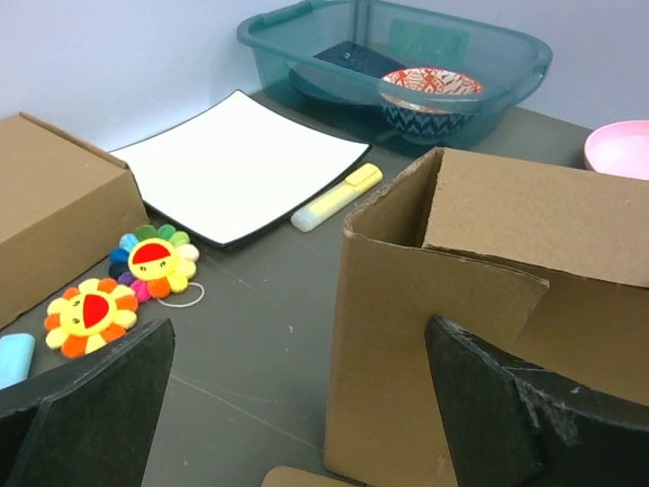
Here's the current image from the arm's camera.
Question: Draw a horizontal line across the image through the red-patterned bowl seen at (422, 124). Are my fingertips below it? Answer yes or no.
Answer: Yes.

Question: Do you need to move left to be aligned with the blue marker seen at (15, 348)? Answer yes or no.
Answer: Yes

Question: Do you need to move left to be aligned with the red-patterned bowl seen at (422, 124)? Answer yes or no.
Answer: No

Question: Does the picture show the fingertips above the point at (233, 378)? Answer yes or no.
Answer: Yes.

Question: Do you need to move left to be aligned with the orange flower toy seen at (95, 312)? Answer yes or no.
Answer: Yes

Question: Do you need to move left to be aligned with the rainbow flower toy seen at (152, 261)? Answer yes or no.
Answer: Yes

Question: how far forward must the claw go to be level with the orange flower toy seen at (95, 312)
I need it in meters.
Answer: I'd say 0.100 m.

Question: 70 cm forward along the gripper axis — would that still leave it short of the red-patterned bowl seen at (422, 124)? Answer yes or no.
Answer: No

